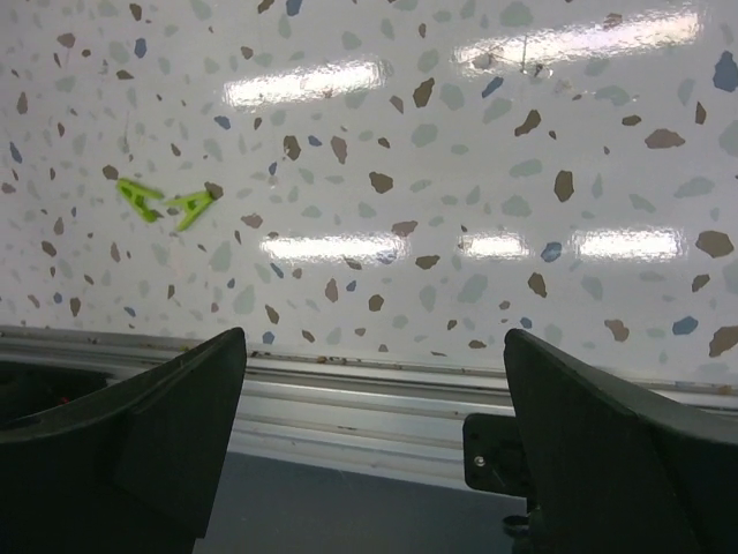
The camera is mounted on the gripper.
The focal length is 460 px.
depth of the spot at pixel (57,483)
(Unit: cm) 6.2 centimetres
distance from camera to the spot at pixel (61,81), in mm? 408 millimetres
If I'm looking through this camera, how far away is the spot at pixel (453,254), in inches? 13.4 inches
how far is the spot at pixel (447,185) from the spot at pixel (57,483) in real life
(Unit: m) 0.297 metres
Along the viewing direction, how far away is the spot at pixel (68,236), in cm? 46.8 centimetres
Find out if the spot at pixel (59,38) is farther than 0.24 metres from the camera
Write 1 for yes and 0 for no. 1
